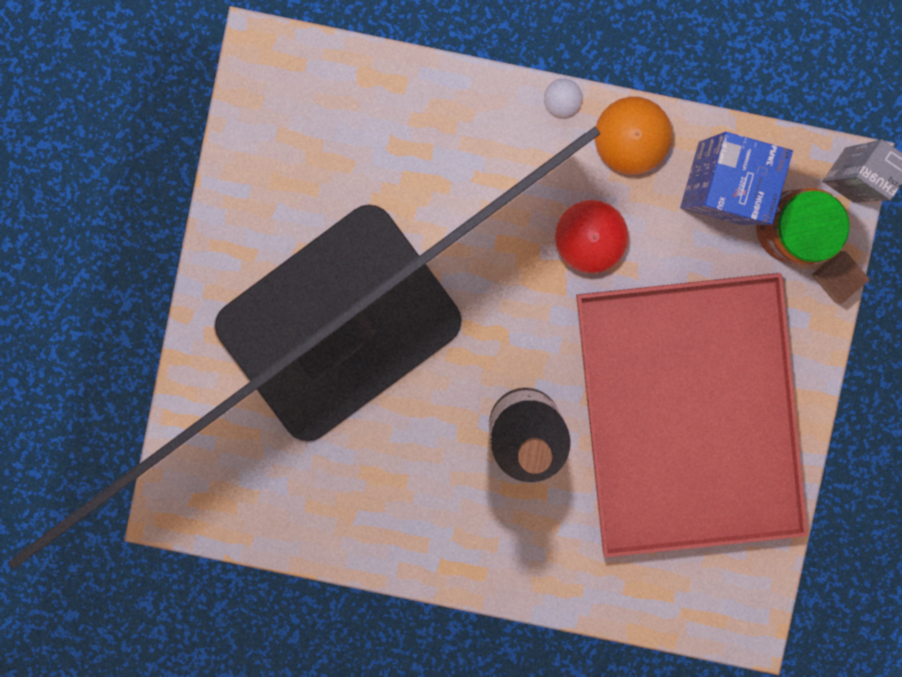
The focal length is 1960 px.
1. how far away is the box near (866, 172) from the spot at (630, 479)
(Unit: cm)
42 centimeters
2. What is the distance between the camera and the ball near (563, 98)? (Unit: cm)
199 centimeters
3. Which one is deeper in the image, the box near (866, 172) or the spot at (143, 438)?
the spot at (143, 438)
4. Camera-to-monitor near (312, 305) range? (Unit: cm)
203 centimeters
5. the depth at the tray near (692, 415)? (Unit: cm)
204 centimeters
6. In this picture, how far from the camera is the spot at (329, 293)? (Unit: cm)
203 centimeters
